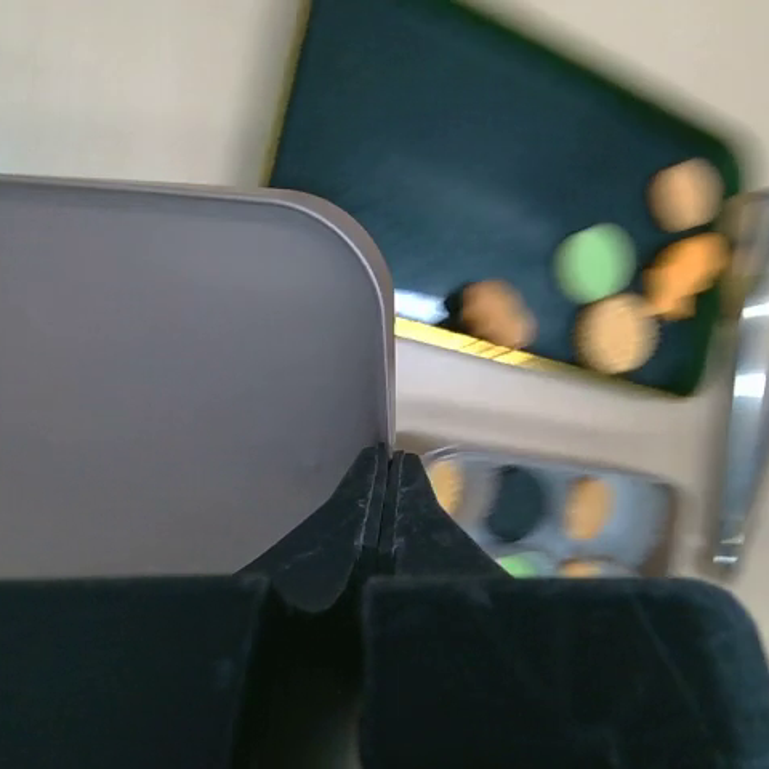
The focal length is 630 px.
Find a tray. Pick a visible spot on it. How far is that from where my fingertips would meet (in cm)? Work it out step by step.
Where the fingertips would meet: pixel (391, 462), depth ≈ 14.9 cm
Tray: pixel (473, 144), depth ≈ 35.9 cm
Forward = object depth - fingertip depth = 35.9 - 14.9 = 21.0 cm
Right of the fingertips ≈ 3.9 cm
Down from the fingertips ≈ -15.9 cm
Straight-line distance = √(forward² + right² + down²) = √(21.0² + 3.9² + (-15.9)²) = 26.6 cm
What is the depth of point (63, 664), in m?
0.030
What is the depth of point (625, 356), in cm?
40.1
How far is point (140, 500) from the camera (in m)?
0.155
